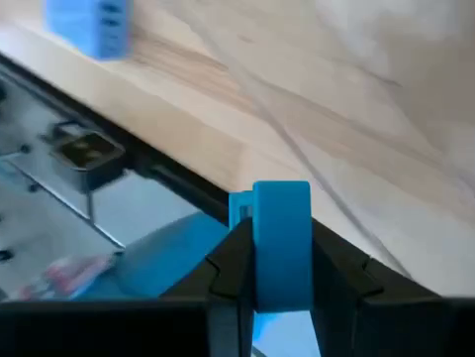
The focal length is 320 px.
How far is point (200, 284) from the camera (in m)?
0.063
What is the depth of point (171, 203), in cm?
29.1
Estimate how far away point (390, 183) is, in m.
0.179
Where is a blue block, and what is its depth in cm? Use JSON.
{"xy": [88, 21], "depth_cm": 21.8}
